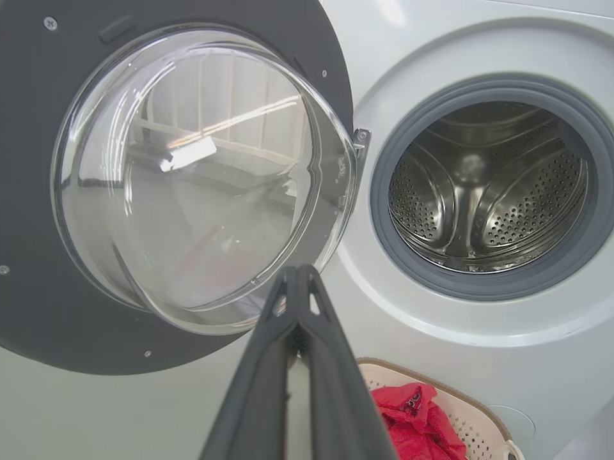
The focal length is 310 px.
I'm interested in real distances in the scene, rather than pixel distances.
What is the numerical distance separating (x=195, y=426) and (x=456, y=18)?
786 mm

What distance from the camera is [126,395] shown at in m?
0.594

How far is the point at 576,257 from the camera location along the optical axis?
47.6 centimetres

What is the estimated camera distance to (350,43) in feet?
1.448

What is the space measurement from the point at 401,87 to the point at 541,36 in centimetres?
17.7

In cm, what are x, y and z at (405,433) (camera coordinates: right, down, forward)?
(17.4, 35.7, 52.1)

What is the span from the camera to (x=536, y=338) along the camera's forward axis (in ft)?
1.722

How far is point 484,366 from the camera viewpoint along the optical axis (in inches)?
23.00

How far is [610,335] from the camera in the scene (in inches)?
18.42

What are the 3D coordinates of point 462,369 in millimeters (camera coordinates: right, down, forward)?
(313, 281, 608)

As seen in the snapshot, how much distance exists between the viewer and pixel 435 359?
2.064 feet

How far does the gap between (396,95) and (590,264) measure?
0.400 m

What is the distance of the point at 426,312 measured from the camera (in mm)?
618

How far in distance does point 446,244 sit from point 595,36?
0.585 m

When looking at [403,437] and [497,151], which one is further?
[497,151]

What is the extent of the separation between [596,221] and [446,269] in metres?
0.230

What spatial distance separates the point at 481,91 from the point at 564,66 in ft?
0.316

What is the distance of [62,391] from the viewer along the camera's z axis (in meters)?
0.573

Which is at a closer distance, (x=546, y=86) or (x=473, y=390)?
(x=546, y=86)

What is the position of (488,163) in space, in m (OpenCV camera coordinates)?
(0.449, -0.165, 0.776)

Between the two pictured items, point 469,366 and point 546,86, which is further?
point 469,366
